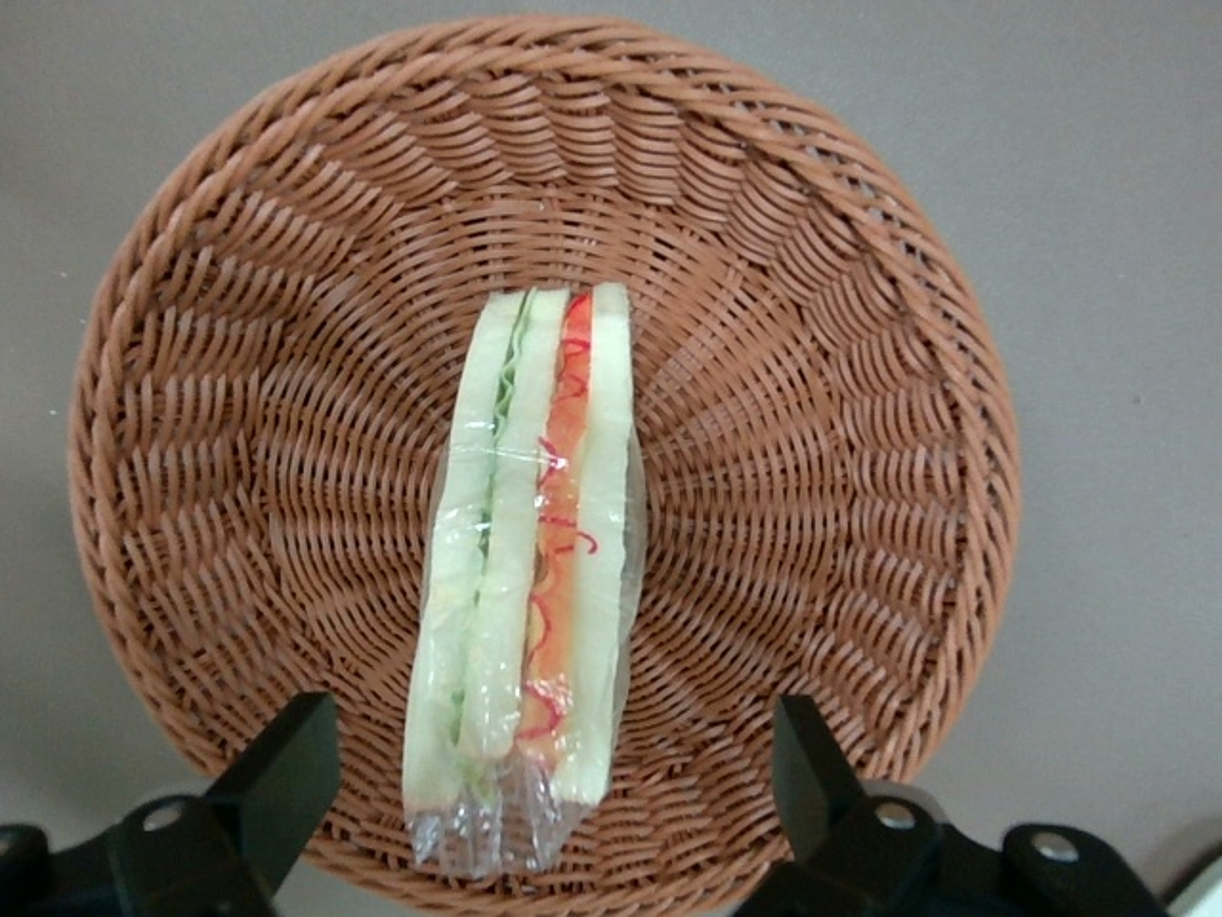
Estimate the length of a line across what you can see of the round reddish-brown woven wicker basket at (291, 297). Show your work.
Real size ≈ 28.6 cm
Opposite edges: (71, 466), (1016, 466)
Size in pixels = 1016 - 71 = 945 px
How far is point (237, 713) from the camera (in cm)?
26.3
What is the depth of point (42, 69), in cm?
25.4
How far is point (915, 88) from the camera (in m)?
0.245
